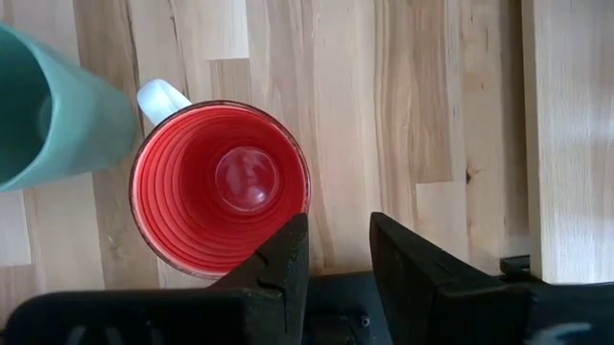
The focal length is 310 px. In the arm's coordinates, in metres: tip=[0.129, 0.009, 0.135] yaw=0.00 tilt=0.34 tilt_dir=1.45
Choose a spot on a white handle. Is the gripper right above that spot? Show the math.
White handle: at (161, 99)
Spot straight below the gripper: (318, 192)
Error right in the picture ≈ -0.088 m
Error up in the picture ≈ 0.057 m
Picture right, in the arm's axes = (cos(yaw), sin(yaw)) = (cos(0.00), sin(0.00)) = (1.000, 0.000)
Picture up, in the arm's axes = (-sin(yaw), cos(yaw)) = (0.000, 1.000)
Move = error right × picture right + error up × picture up = -0.088 × (1.000, 0.000) + 0.057 × (0.000, 1.000) = (-0.088, 0.057) m
Goal = tip + move = (0.129, 0.009) + (-0.088, 0.057) = (0.041, 0.066) m
Distance to move = √((-0.088)² + 0.057²) = 0.105 m
Lined up (within 0.02 m)? 0.105 ≥ 0.02, so no
